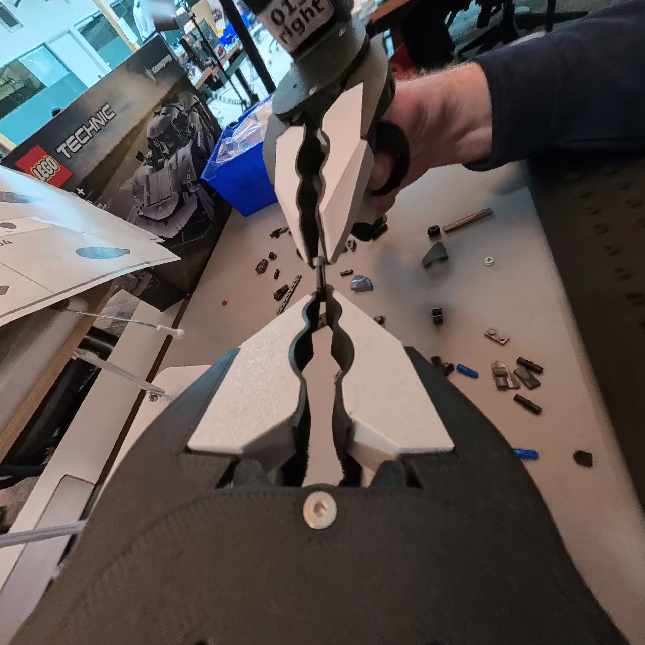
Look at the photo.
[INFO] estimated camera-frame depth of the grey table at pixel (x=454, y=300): 254 millimeters
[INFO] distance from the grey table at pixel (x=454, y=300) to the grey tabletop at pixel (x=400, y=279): 62 millimeters
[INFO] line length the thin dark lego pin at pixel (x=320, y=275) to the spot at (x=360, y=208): 58 millimeters
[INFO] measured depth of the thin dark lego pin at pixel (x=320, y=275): 141 millimeters
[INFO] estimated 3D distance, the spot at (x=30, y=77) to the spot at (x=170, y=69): 6888 millimeters
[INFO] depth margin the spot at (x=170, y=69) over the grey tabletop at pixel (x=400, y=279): 196 millimeters
